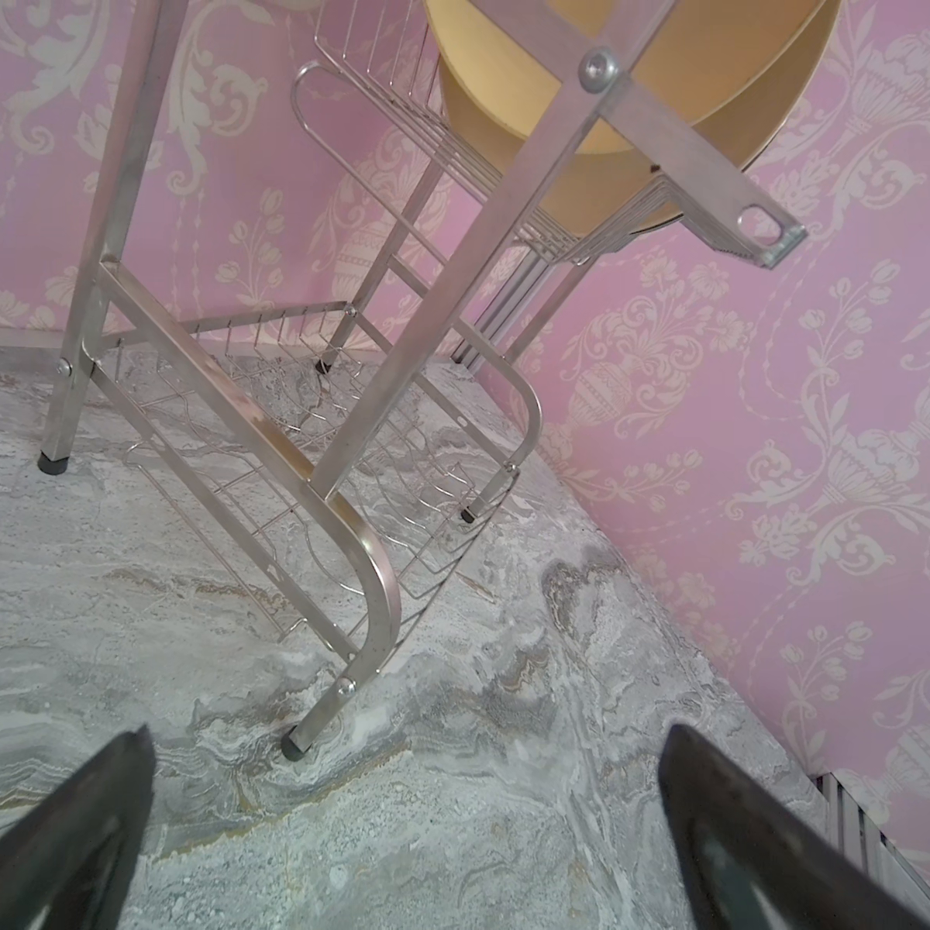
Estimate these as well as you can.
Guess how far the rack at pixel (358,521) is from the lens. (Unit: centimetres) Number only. 23.5
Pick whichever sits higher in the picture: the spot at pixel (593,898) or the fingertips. the fingertips
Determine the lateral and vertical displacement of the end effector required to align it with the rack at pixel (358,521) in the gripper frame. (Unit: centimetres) left: 1.9; down: 4.2
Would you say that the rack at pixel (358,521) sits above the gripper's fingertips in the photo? yes
